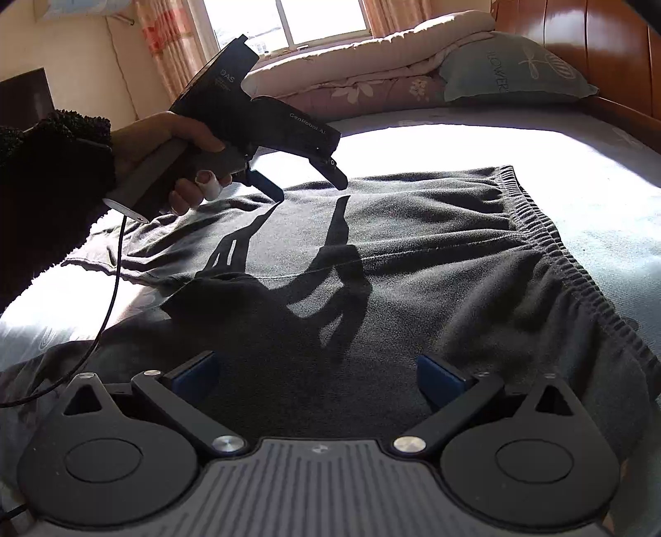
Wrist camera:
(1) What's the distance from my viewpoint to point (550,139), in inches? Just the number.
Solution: 14.0
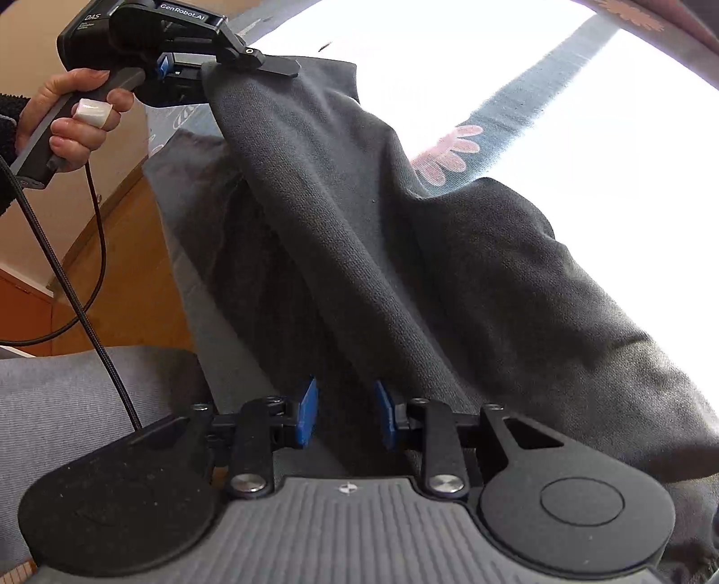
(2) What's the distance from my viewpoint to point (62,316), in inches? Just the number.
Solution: 52.9
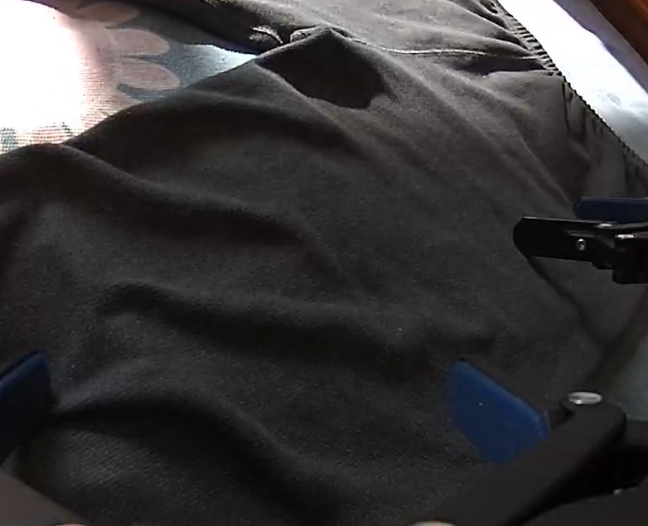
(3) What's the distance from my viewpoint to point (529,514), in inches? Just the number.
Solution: 2.8
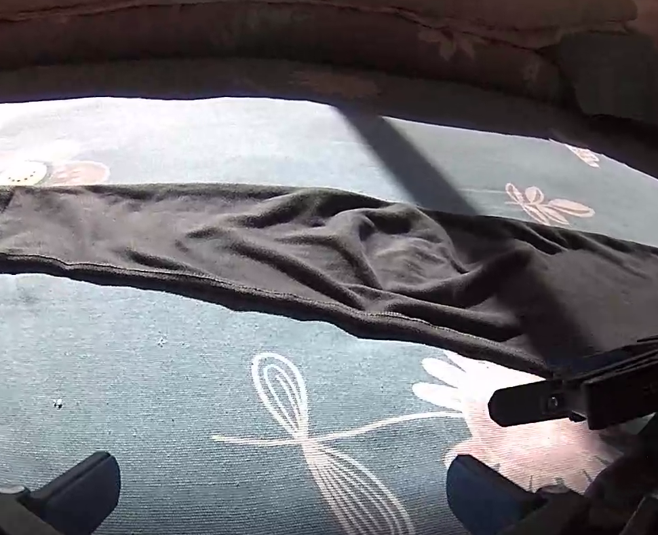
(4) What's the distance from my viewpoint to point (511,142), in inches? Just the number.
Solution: 25.8
